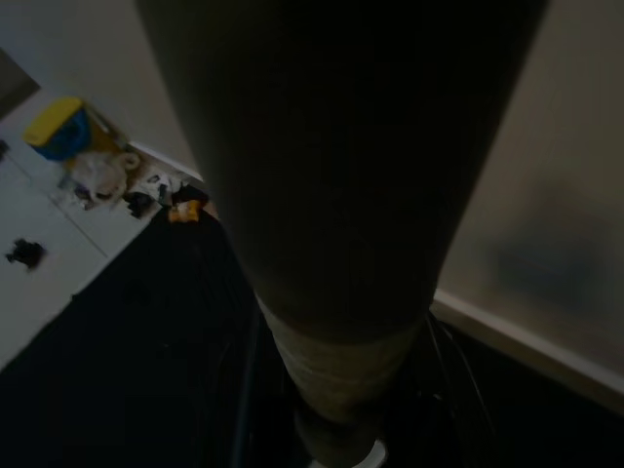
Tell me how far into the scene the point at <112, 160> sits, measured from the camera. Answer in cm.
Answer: 106.1 centimetres
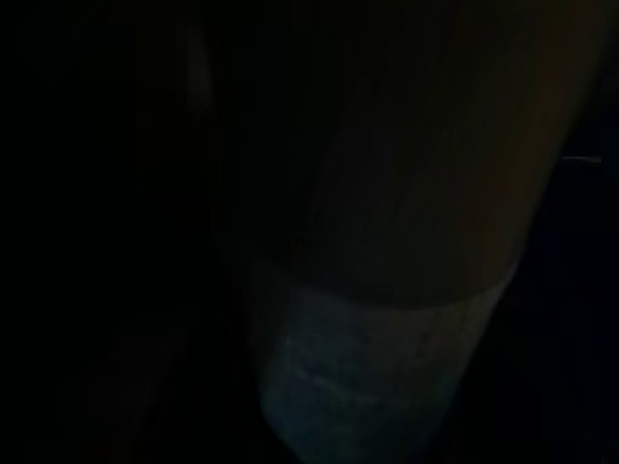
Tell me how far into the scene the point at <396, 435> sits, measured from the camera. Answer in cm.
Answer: 6.6 centimetres
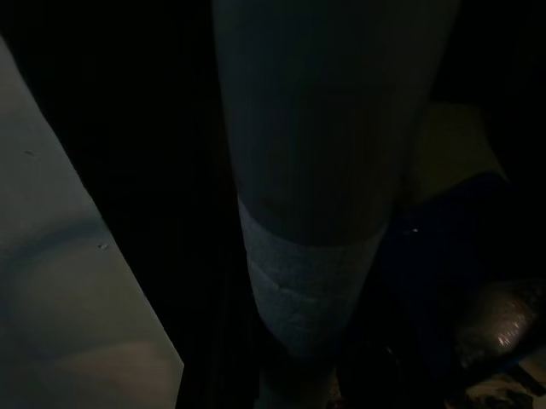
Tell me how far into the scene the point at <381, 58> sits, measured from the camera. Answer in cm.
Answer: 3.9 centimetres
